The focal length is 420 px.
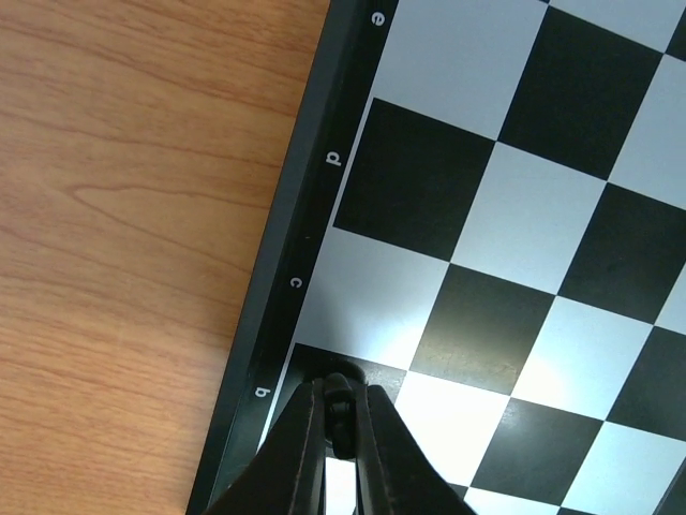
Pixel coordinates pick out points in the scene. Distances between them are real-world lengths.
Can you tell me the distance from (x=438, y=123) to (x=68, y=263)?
0.105 meters

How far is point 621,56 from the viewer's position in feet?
0.323

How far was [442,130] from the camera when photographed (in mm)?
99

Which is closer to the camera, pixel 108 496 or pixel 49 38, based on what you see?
pixel 49 38

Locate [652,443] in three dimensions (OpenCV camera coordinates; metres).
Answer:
(0.095, 0.056, 0.126)

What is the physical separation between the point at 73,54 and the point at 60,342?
0.078 meters

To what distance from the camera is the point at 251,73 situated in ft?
0.354

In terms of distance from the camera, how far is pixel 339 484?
12.0 cm

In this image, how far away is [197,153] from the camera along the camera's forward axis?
0.112 m

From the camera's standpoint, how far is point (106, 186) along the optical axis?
0.366 feet

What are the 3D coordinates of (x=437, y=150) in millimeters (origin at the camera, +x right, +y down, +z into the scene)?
(24, -26, 100)

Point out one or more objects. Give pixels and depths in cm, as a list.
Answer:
- black-and-grey checkered board (483,215): 10.5 cm

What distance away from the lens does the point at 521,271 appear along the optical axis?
110mm

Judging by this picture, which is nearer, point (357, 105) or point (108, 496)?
point (357, 105)

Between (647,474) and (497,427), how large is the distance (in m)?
0.054

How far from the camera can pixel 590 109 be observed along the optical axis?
10.1 cm

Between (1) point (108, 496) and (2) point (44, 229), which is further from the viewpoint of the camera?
(1) point (108, 496)

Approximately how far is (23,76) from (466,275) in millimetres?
123
